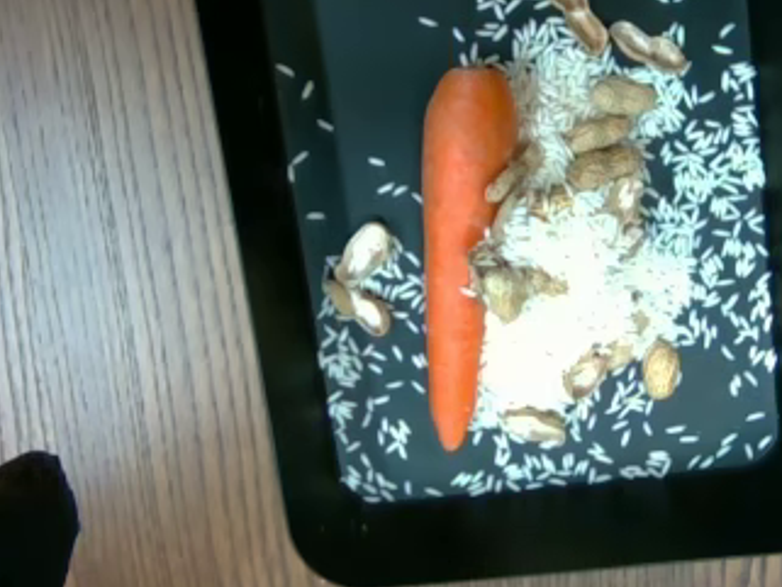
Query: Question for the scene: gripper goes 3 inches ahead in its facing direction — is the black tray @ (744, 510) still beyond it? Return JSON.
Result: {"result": true}
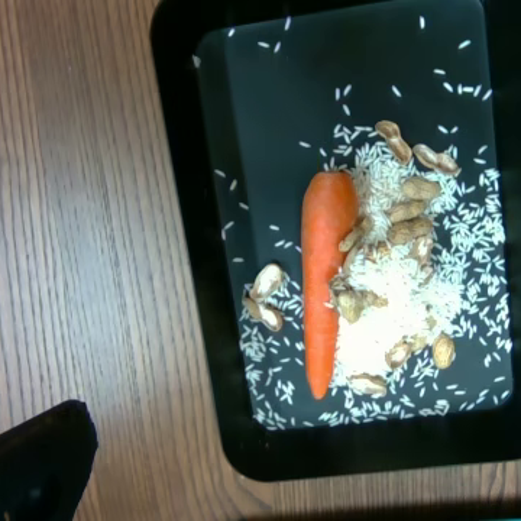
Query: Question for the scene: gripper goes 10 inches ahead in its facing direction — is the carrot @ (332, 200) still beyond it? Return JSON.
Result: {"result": false}
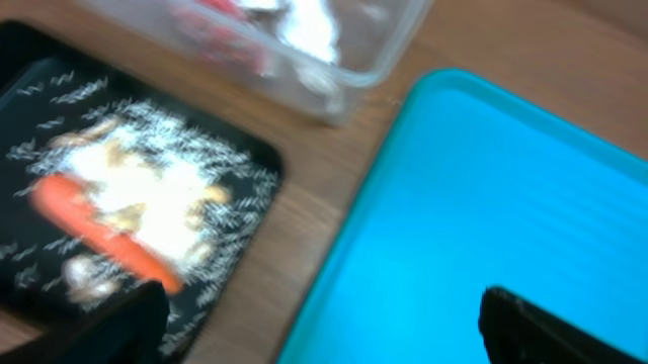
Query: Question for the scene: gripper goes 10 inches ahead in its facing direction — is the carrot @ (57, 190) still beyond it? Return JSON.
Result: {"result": false}
